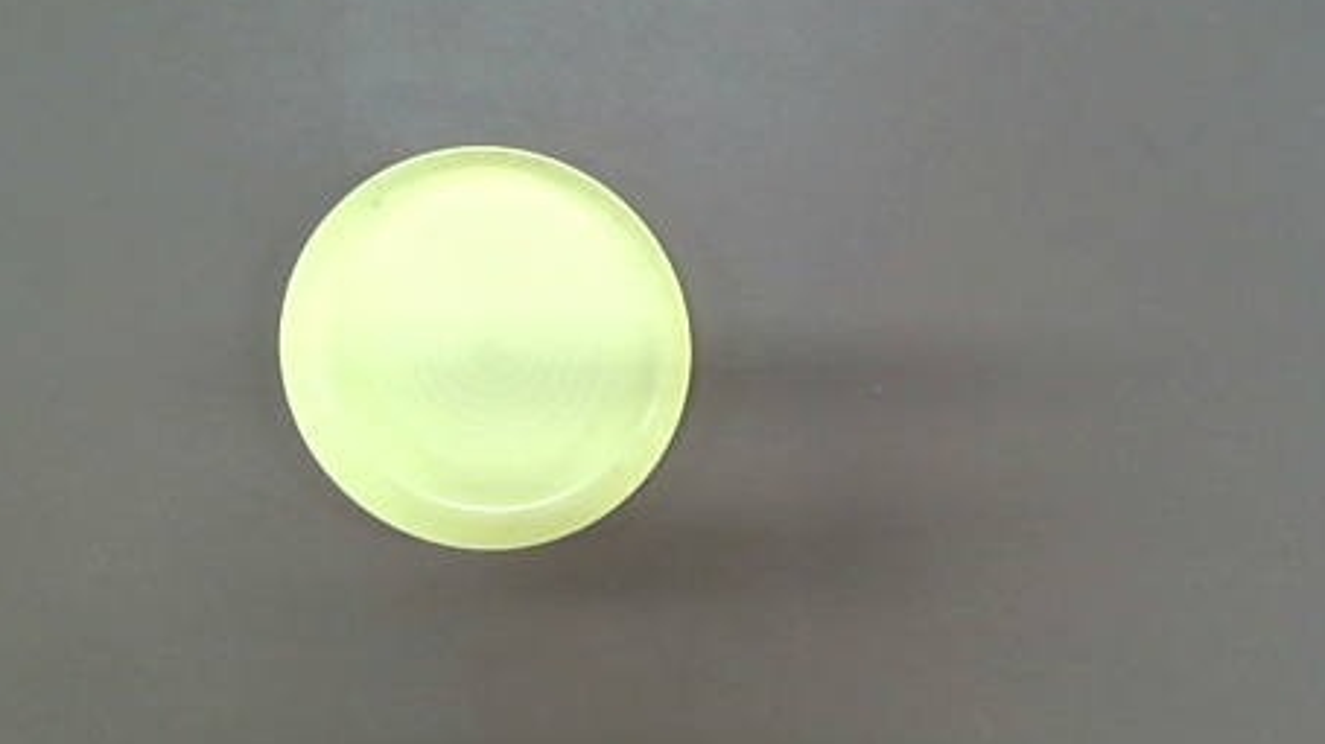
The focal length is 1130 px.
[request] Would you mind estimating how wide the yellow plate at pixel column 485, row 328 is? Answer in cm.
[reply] 18.6 cm
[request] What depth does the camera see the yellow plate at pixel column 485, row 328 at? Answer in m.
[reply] 0.527 m
